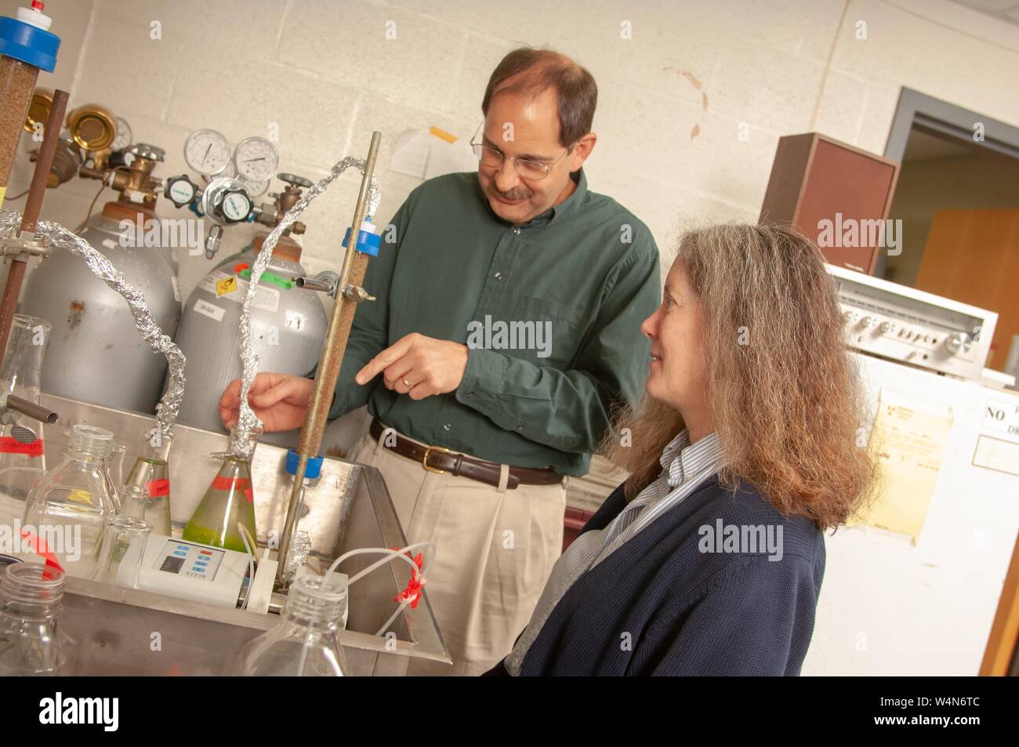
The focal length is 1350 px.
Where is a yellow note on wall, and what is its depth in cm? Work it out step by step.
Pixel: (906, 461)
Opposite edges: (900, 532), (914, 397)
Size in pixels = √((914 - 900)² + (532 - 397)²) = 136 px
Physical size ≈ 27.5 cm
Distance from the camera = focal length × physical size / size in pixels = 1350 × 27.5 / 136 = 273.0 cm
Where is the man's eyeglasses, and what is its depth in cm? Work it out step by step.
Pixel: (516, 162)
Opposite edges: (474, 152), (551, 169)
Size in pixels = √((551 - 474)² + (169 - 152)²) = 79 px
Physical size ≈ 13.3 cm
Distance from the camera = focal length × physical size / size in pixels = 1350 × 13.3 / 79 = 227.3 cm
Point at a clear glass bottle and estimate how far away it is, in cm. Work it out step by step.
Pixel: (75, 501)
Opposite edges: (67, 574), (88, 425)
Size in pixels = √((88 - 67)² + (574 - 425)²) = 150 px
Physical size ≈ 16.4 cm
Distance from the camera = focal length × physical size / size in pixels = 1350 × 16.4 / 150 = 147.6 cm
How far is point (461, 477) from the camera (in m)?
2.31
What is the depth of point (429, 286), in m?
2.42
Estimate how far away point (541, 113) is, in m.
2.21
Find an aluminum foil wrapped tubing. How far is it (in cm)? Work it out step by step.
Pixel: (258, 268)
Opposite edges: (230, 451), (347, 156)
Size in pixels = √((347 - 230)² + (451 - 156)²) = 317 px
Physical size ≈ 39.7 cm
Distance from the camera = focal length × physical size / size in pixels = 1350 × 39.7 / 317 = 169.1 cm
